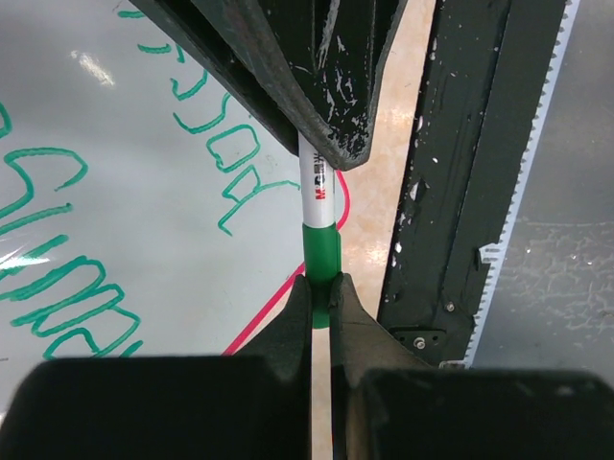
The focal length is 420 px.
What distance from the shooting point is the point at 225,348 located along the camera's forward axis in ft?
0.87

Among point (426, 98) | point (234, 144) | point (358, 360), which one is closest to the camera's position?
point (358, 360)

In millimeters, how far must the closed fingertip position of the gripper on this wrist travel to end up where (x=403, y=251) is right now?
295

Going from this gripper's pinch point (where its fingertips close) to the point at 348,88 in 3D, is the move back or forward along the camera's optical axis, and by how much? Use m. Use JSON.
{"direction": "back", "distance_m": 0.045}

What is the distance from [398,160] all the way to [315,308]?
311 millimetres

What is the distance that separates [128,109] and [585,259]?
490 millimetres

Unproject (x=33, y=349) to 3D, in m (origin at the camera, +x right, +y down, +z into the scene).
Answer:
(-0.123, 0.054, 0.190)

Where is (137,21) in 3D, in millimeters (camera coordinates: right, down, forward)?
(-92, -114, 229)

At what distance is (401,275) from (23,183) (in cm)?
34.6

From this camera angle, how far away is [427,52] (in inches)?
14.23

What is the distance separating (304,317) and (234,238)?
18.0 centimetres

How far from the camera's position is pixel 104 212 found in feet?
0.70

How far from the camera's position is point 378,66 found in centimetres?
10.7

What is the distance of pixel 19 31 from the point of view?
0.619ft

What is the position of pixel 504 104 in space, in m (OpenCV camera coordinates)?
(0.187, -0.118, 0.382)

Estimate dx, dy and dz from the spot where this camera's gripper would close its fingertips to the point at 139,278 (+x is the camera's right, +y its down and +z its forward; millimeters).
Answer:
(-97, 7, 77)

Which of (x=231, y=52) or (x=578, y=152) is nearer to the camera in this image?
(x=231, y=52)

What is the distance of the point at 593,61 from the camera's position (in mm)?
378

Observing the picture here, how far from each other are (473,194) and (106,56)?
1.109ft

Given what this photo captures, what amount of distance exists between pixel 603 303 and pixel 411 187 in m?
0.31

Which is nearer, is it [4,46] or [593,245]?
[4,46]

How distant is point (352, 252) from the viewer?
0.42m

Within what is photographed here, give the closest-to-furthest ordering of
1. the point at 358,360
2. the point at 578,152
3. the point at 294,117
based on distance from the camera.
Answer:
the point at 358,360 < the point at 294,117 < the point at 578,152

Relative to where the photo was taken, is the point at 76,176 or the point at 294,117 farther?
the point at 76,176

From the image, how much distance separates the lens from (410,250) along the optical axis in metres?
0.43

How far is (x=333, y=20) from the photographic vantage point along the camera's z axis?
9.1cm

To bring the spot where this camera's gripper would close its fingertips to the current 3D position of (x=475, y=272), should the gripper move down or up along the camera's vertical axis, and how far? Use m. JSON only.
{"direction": "down", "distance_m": 0.027}
